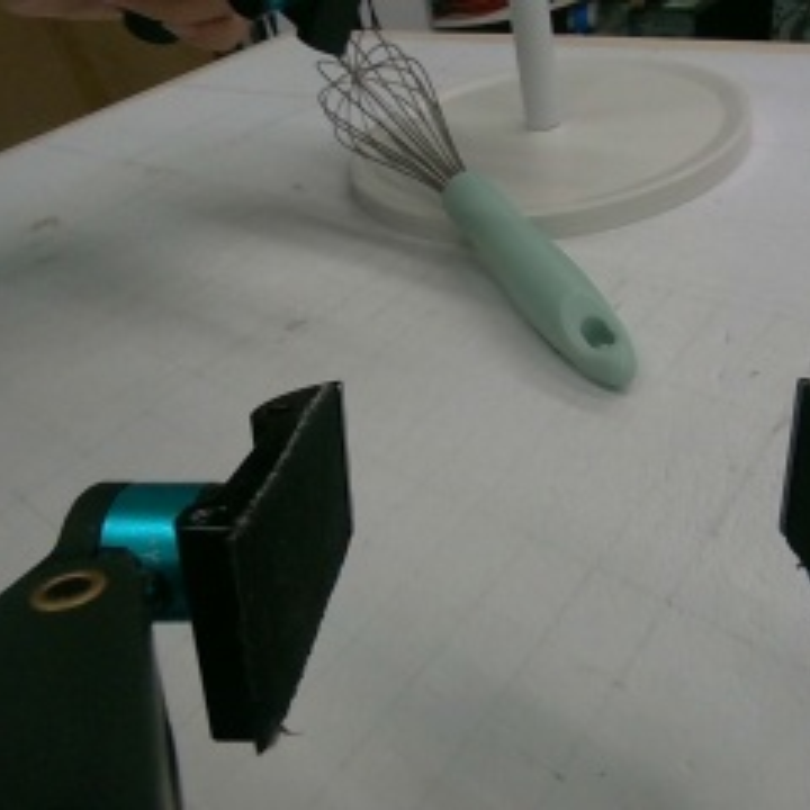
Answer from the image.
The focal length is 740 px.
1. If you're looking at the whisk seen at (376,96) in the image and want to look at the mint-green handle seen at (558,302) next, which way do you shift your gaze, left or right?
1) right
2) left
1) right
2. Moving from the whisk seen at (376,96) to the mint-green handle seen at (558,302), does the horizontal pixel coordinate increase?
1) no
2) yes
2) yes
3. If you slide a card upward over the picture from the bottom, which of the mint-green handle seen at (558,302) or the whisk seen at (376,96) disappears sooner?
1) the whisk
2) the mint-green handle
2) the mint-green handle
4. Sorting by position in the frame with the highest in the image listed first, which of the mint-green handle seen at (558,302) or the whisk seen at (376,96) comes first?
1) the mint-green handle
2) the whisk
2) the whisk
